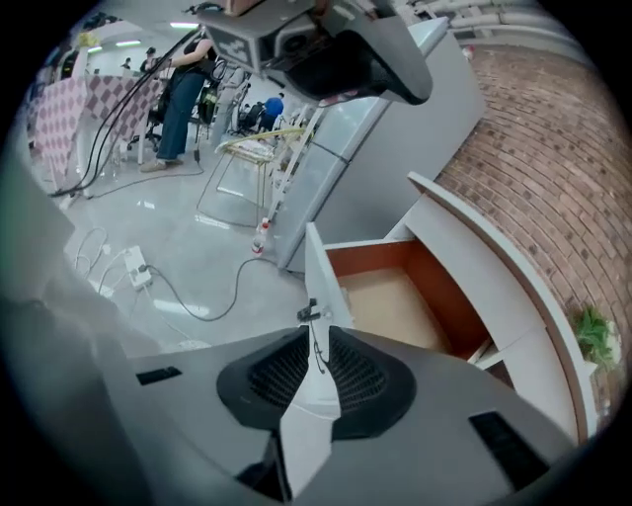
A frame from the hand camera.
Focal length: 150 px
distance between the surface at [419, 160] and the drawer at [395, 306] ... 68.5 cm
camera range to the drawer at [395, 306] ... 31.6 cm
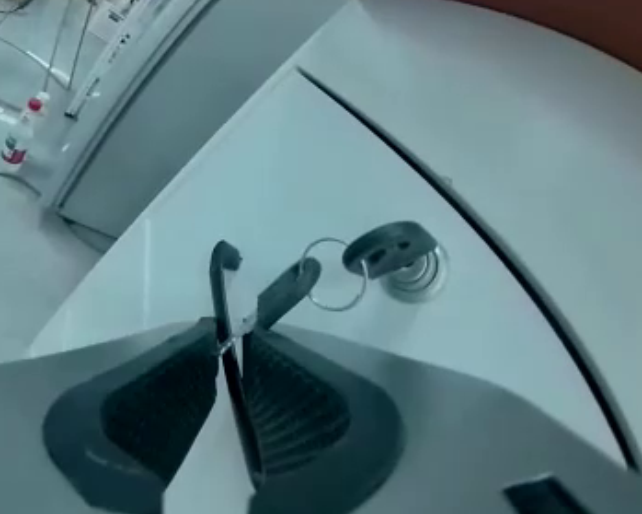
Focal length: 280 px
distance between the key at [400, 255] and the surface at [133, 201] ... 69.7 cm
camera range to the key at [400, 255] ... 10.1 cm
